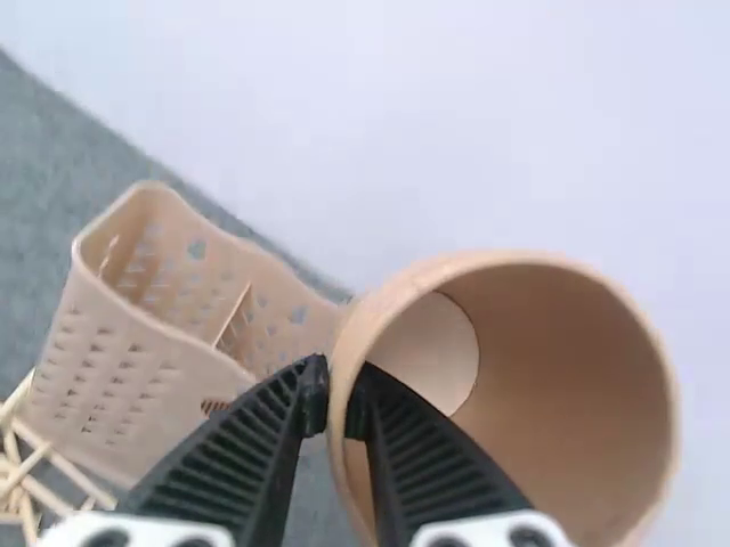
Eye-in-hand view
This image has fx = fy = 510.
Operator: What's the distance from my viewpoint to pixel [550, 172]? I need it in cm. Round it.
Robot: Looks like 46 centimetres.
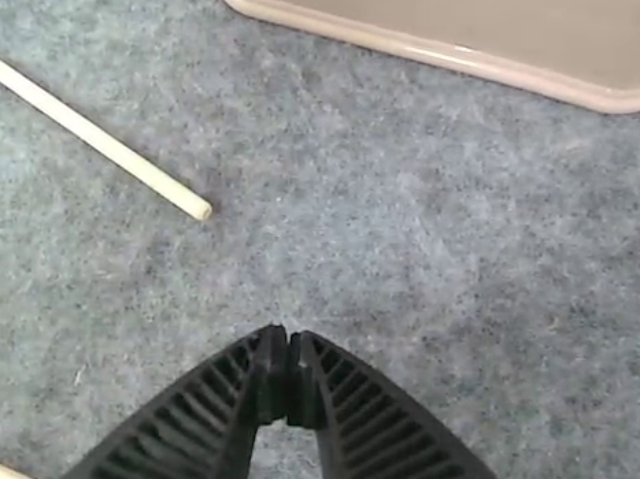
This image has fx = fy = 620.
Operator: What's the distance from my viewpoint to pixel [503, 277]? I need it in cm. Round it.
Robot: Looks like 16 centimetres.
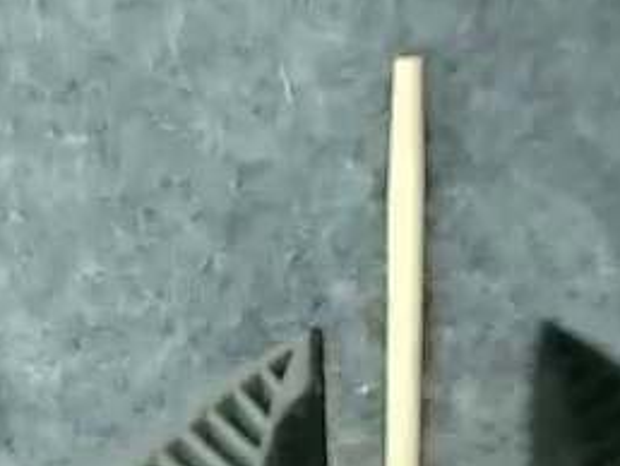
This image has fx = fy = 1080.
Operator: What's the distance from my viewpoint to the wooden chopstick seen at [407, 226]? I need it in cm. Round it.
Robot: Looks like 18 centimetres.
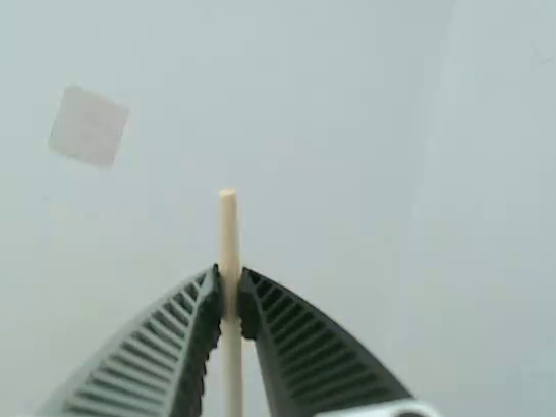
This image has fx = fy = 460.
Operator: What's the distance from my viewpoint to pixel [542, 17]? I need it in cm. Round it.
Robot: Looks like 54 centimetres.
